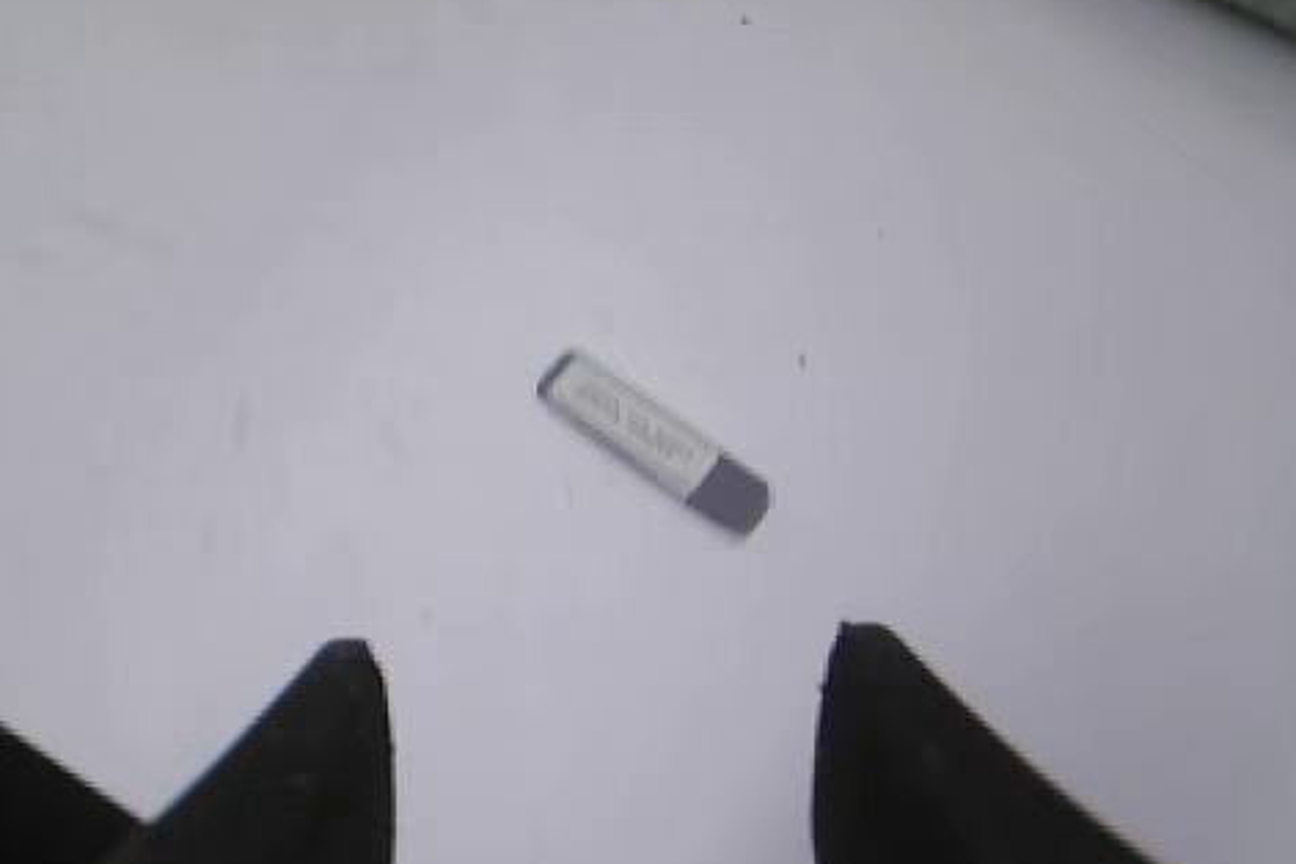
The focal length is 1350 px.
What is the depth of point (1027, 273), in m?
0.35
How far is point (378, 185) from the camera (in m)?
0.35
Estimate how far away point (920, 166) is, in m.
0.36
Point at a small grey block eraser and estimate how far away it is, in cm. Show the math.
Pixel: (656, 438)
Edge pixels: (550, 369), (764, 519)
Apparent size = √((764 - 550)² + (519 - 369)²) = 261 px
Real size ≈ 6.6 cm
Distance = focal length · real size / apparent size = 1350 · 6.6 / 261 = 34.1 cm
